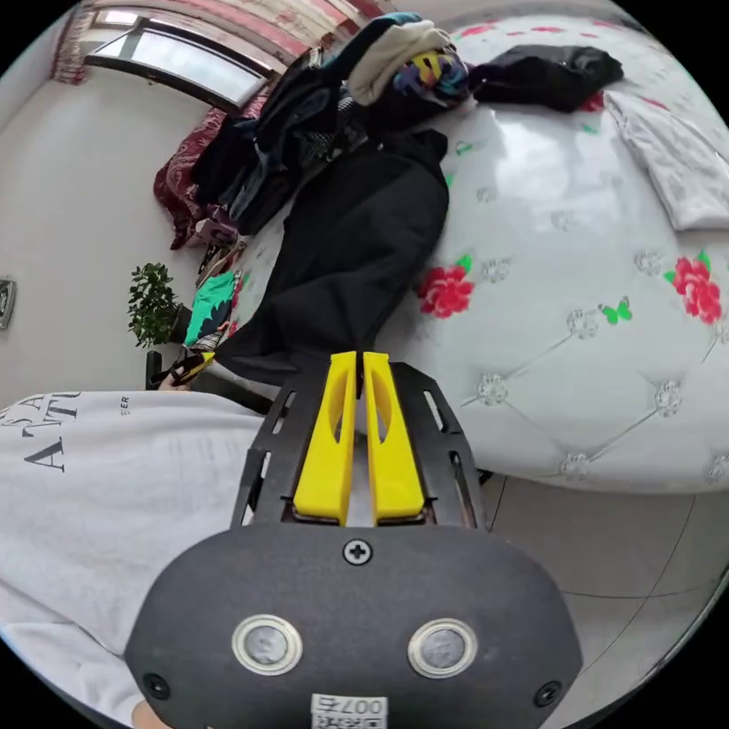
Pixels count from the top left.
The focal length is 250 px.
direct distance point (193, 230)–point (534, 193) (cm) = 167.9
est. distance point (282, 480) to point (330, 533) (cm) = 2.3
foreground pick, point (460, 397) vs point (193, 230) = point (460, 397)
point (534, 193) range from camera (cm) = 23.4
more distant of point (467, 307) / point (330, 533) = point (467, 307)
